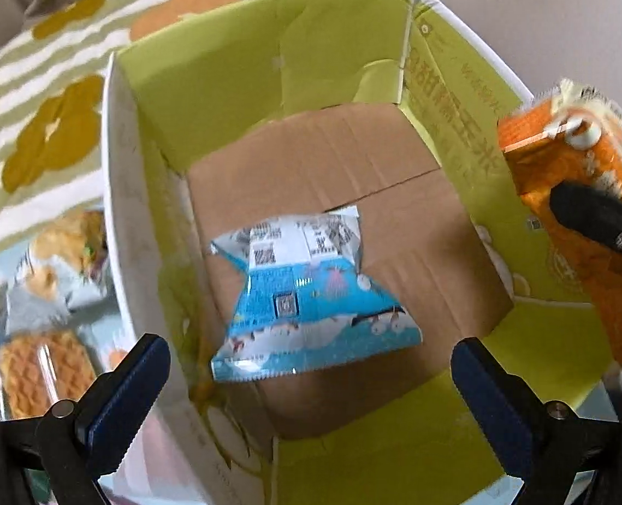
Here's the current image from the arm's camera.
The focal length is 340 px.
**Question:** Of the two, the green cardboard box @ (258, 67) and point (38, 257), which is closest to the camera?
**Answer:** Point (38, 257)

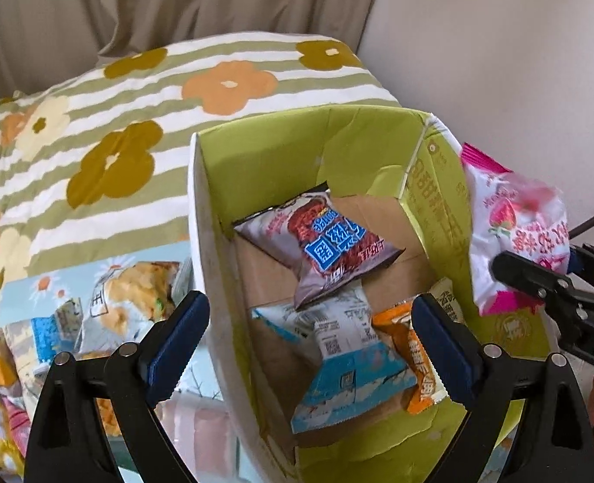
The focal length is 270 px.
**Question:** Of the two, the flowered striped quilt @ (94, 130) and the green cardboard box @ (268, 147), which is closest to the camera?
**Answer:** The green cardboard box

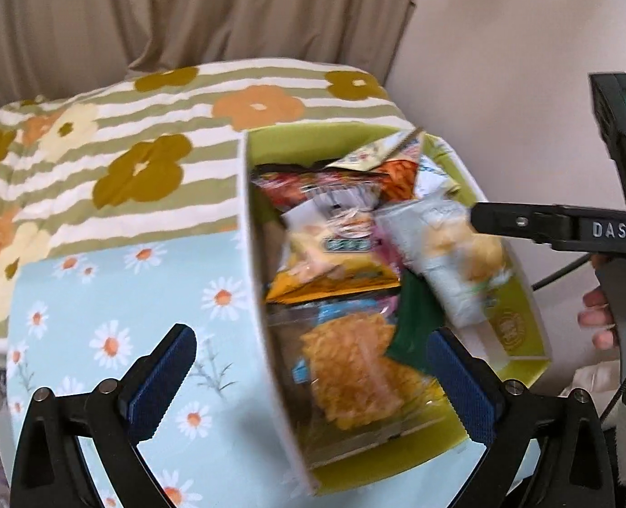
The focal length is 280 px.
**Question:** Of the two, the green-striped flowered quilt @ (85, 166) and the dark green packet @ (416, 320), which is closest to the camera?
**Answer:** The dark green packet

